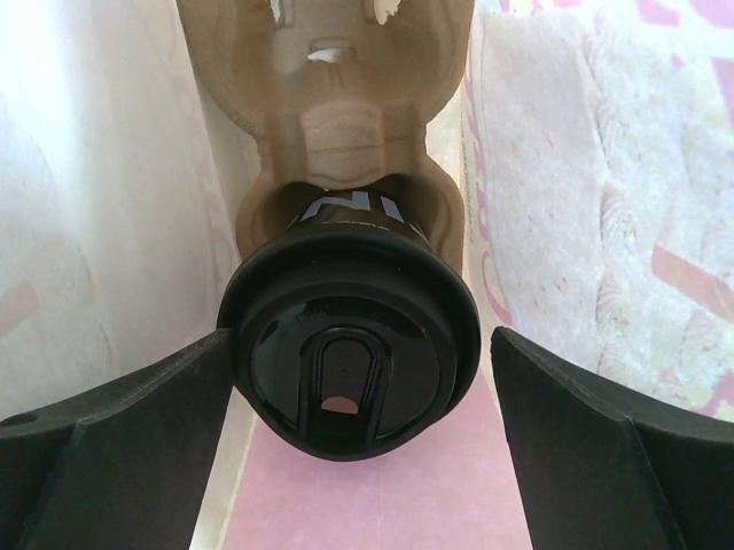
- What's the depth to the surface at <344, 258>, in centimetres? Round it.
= 13
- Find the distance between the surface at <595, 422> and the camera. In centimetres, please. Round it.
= 8
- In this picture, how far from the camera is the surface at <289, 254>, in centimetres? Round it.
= 14
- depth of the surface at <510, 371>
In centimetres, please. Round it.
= 13
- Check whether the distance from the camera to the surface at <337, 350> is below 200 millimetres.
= yes
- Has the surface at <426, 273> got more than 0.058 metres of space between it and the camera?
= yes
